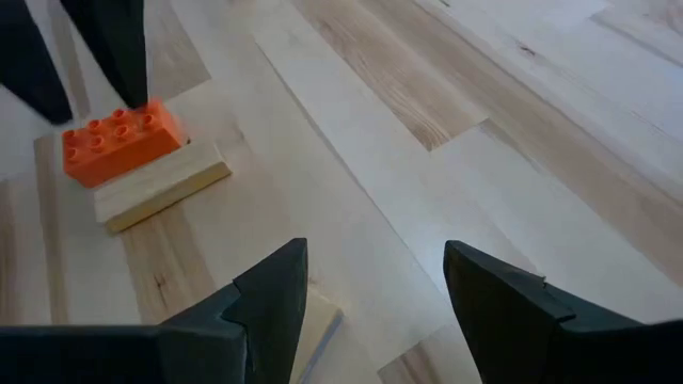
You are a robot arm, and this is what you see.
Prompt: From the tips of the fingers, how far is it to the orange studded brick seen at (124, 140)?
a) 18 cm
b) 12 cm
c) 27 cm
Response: a)

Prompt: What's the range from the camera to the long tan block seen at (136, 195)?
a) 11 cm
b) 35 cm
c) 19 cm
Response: c)

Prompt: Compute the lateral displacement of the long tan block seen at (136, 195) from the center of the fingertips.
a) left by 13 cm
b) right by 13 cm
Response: a)

